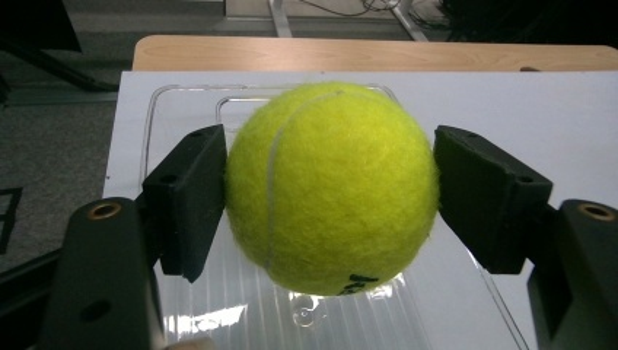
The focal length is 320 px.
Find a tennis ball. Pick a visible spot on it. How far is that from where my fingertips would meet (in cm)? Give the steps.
Where the fingertips would meet: at (322, 161), depth ≈ 10.8 cm
Tennis ball: at (331, 171), depth ≈ 8.1 cm
Forward = object depth - fingertip depth = 8.1 - 10.8 = -2.7 cm
Right of the fingertips ≈ 0.1 cm
Down from the fingertips ≈ 0.4 cm
Straight-line distance = sqrt(forward^2 + right^2 + down^2) = sqrt((-2.7)^2 + 0.1^2 + 0.4^2) = 2.7 cm
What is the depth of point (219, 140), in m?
0.10
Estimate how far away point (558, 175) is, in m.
0.32
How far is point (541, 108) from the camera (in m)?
0.38
